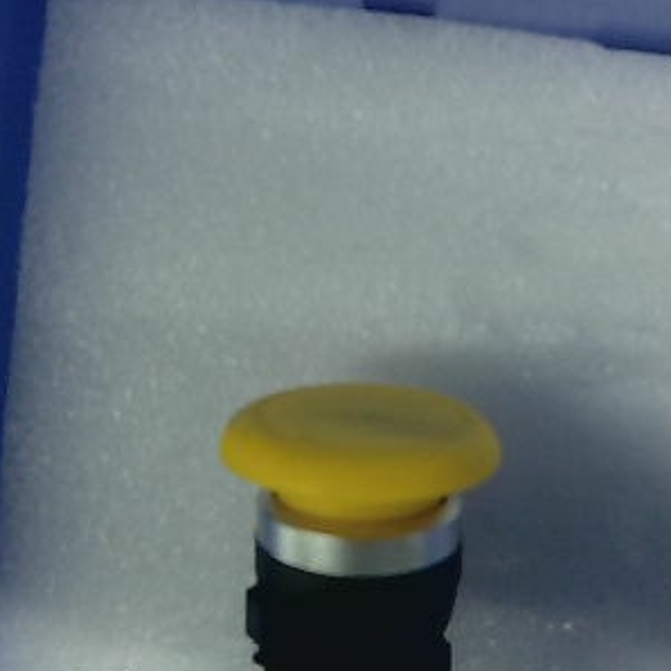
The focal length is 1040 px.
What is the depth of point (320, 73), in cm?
16.9
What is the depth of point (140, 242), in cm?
17.2
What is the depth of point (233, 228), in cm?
17.2
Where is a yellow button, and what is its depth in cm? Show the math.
Location: (350, 451)
Edges: (221, 453), (498, 453)
Apparent span = 498 − 221 = 277 px
True span ≈ 3.8 cm
Depth = focal length × true span / apparent span = 1040 × 3.8 / 277 = 14.3 cm
